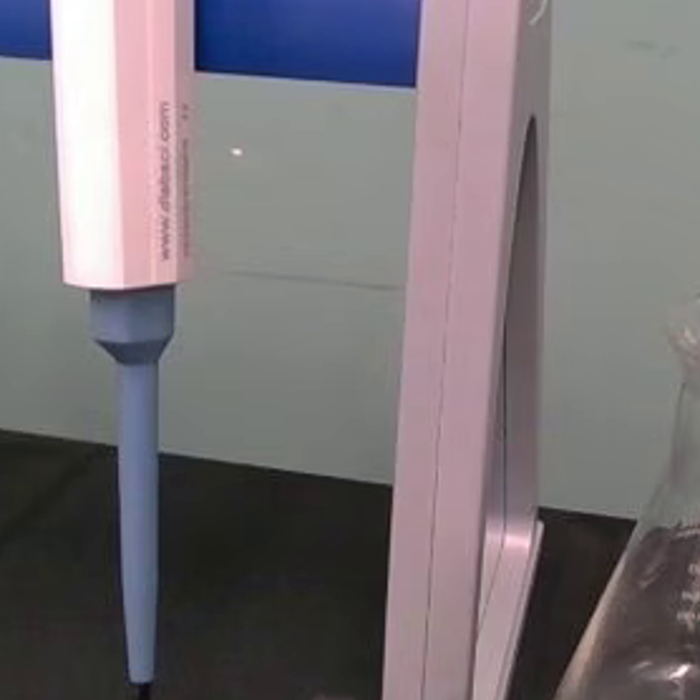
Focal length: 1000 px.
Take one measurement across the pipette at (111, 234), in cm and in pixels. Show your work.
Actual size ≈ 2.6 cm
Endpoints: (64, 234), (187, 234)
Size in the image = 187 - 64 = 123 px
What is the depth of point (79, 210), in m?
0.199
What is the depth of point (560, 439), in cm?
69.2
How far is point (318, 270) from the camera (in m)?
0.692
